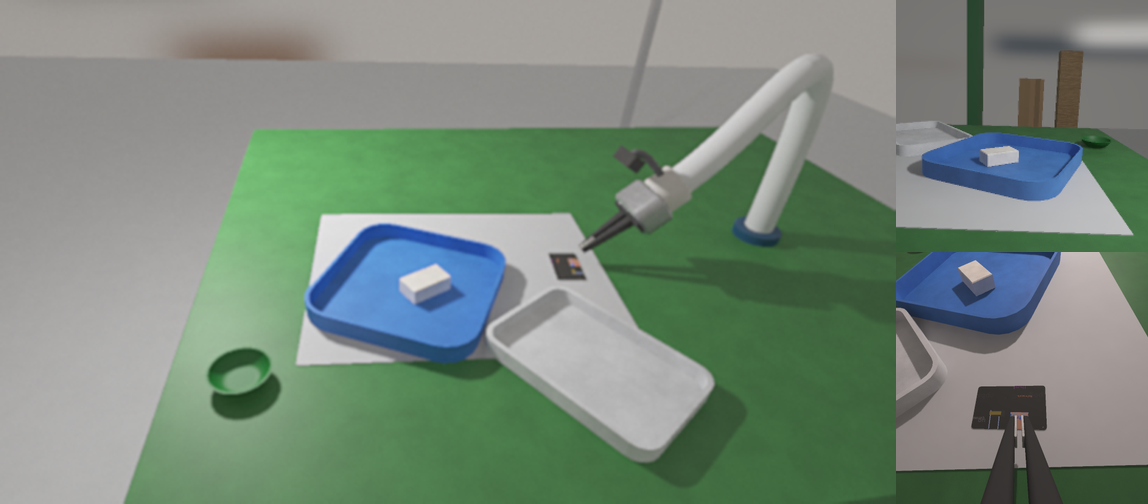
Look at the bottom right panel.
[request] Determine the vertical component, in the gripper camera image, of the tray at pixel (953,293)'s offset from the gripper's pointing line. Report lengths in millimetres. A rough figure will do.
[reply] 143mm up
[request] Give the fingertip-relative position of the block, gripper frame. Report lengths in millimetres. A rough figure will do.
[reply] 73mm to the left, 164mm up, 204mm forward
[request] The tray at pixel (953,293) — how far ahead of the fingertips along the approach axis, in millimetres? A rough figure will do.
[reply] 233mm
[request] Along the approach direction, how far is the card past the fingertips, in millimetres? A rough figure will do.
[reply] 39mm
